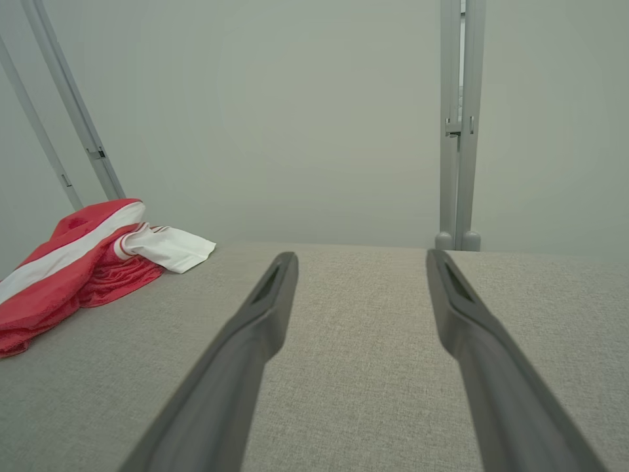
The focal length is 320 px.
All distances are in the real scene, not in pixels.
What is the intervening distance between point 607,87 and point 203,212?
94.7 centimetres

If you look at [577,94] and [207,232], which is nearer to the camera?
[577,94]

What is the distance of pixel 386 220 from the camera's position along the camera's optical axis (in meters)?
0.75

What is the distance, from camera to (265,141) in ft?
2.52

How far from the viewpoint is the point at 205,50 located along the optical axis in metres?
0.72

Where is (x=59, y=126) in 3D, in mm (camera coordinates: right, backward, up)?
(-659, -884, 284)

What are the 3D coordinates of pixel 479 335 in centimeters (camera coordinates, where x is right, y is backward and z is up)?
(3.9, -7.2, -2.4)

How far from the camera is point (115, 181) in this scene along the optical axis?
3.318 feet

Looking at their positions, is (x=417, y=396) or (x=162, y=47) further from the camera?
(x=162, y=47)

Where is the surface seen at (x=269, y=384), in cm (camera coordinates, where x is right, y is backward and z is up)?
(-3.8, -28.3, -12.8)

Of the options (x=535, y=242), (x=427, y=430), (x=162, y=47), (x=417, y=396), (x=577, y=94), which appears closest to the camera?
(x=427, y=430)

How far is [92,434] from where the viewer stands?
28.3cm

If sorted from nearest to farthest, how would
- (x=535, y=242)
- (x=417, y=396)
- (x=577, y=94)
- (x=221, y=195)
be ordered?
(x=417, y=396) → (x=577, y=94) → (x=535, y=242) → (x=221, y=195)

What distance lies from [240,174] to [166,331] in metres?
0.53

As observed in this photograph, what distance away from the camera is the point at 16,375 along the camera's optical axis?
1.203ft

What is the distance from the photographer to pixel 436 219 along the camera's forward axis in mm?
701

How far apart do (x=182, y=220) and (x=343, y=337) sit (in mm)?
812

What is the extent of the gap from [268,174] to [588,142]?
66.9cm

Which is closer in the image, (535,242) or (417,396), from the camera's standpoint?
(417,396)

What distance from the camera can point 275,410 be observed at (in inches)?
10.29

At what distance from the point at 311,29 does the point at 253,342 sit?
683 mm

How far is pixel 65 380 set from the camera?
0.34 metres

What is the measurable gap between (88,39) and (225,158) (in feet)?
1.42
